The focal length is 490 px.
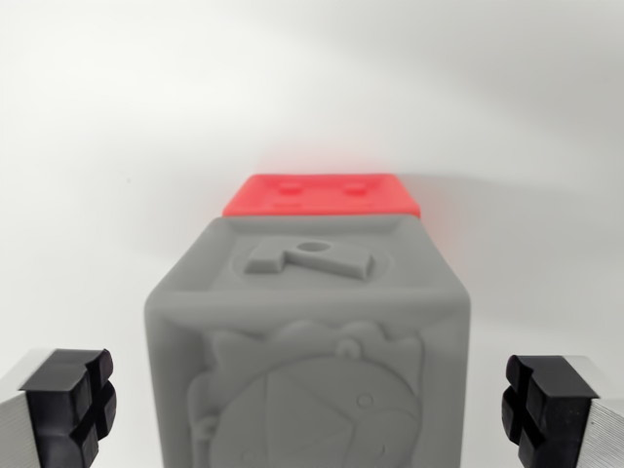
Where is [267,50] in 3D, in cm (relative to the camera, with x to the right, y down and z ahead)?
(-1.8, -6.5, 17.4)

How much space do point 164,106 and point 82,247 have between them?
65mm

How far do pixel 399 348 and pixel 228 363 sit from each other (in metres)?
0.030

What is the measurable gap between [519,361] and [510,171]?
98 millimetres

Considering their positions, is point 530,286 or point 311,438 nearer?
point 311,438

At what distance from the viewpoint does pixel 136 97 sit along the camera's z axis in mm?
179

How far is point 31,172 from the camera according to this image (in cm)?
18.7

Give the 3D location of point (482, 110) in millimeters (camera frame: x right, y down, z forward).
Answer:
(58, -45, 177)

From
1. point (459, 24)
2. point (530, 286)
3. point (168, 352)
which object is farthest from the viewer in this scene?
point (530, 286)

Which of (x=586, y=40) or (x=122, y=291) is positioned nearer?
(x=586, y=40)

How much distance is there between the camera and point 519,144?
0.592 feet

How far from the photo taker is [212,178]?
186 millimetres

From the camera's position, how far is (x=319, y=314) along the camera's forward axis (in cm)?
8.4

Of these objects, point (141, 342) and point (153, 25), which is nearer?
point (153, 25)

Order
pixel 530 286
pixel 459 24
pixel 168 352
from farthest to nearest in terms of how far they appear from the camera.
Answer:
1. pixel 530 286
2. pixel 459 24
3. pixel 168 352

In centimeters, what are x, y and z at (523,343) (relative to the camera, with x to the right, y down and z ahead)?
(8.2, 4.4, 20.1)

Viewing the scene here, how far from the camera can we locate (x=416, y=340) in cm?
8.6

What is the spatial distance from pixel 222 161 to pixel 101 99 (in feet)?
0.156

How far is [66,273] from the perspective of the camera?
7.76 inches

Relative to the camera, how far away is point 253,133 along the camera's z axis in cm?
18.1

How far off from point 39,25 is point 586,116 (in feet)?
0.641

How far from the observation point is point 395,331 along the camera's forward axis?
0.085 m

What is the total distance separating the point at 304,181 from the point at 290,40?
4.9 centimetres
